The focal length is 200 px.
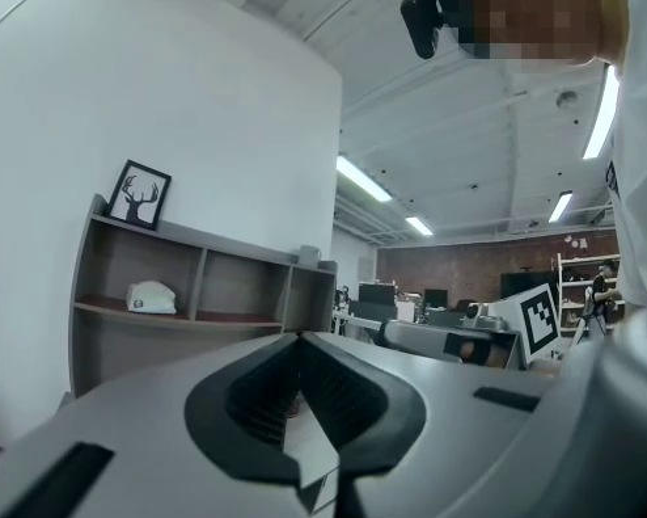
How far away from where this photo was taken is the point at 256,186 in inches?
28.89

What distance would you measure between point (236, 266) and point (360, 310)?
2.385m

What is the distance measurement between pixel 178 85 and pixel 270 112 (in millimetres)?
432

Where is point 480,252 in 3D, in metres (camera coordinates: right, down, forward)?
(3.282, -0.054, 3.673)

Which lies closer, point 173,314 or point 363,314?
point 173,314

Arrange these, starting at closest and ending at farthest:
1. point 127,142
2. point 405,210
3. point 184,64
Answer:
point 127,142, point 184,64, point 405,210

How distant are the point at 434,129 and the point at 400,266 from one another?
3.377m

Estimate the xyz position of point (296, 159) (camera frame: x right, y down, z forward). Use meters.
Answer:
(-0.125, -0.488, 0.885)

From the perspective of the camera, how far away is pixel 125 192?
384mm

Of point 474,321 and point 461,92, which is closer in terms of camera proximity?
point 474,321

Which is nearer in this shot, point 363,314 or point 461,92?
point 461,92

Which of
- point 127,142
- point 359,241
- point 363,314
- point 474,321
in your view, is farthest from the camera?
point 359,241

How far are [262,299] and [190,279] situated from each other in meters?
0.300

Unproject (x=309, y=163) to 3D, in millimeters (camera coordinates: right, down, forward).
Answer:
(-64, -497, 951)

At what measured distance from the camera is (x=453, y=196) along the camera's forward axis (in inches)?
108.05

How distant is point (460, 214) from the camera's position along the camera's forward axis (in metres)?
3.252

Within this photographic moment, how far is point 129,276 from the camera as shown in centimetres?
42.7

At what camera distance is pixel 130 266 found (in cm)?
43.0

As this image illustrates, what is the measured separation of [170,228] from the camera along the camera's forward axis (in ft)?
1.672

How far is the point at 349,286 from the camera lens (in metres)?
3.989

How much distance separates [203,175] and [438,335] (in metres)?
0.760

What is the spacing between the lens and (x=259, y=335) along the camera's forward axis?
0.751 m

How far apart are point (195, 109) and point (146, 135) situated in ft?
0.735
